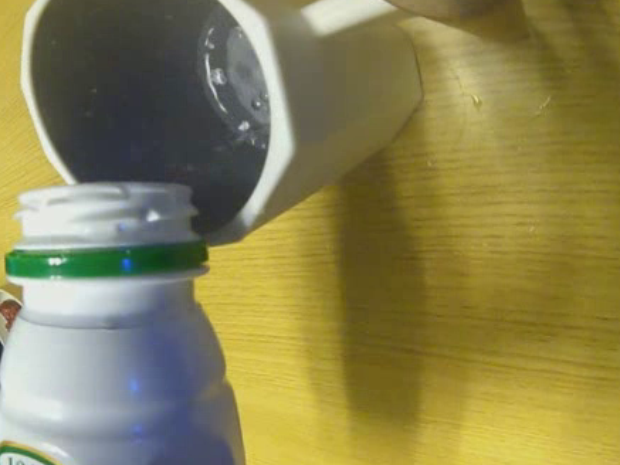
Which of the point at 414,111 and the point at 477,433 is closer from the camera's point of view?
the point at 414,111

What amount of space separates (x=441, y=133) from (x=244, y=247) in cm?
11.6

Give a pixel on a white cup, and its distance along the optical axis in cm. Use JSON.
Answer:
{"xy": [312, 85], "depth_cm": 6.6}

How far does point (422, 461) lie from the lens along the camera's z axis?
0.649 feet

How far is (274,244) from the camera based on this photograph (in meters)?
0.210

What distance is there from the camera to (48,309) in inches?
2.67

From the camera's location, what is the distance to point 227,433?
0.080 m

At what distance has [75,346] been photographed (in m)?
0.066

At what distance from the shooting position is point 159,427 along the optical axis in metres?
0.066

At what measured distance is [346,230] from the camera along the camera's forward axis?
0.601 ft

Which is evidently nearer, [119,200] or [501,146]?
[119,200]

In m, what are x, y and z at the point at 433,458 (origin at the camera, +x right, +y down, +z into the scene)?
(0.067, 0.113, 0.193)

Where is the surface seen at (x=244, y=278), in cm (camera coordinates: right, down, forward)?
(-3.3, 2.6, 23.0)

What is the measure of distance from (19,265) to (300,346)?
172mm

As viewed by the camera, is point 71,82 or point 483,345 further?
point 483,345

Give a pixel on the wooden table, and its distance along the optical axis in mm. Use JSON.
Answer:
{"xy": [488, 360], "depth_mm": 164}

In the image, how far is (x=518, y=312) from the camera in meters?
0.151

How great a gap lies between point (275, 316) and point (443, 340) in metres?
0.089

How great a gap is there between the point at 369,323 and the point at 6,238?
0.382 metres

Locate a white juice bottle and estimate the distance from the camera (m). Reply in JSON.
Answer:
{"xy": [114, 447], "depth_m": 0.061}
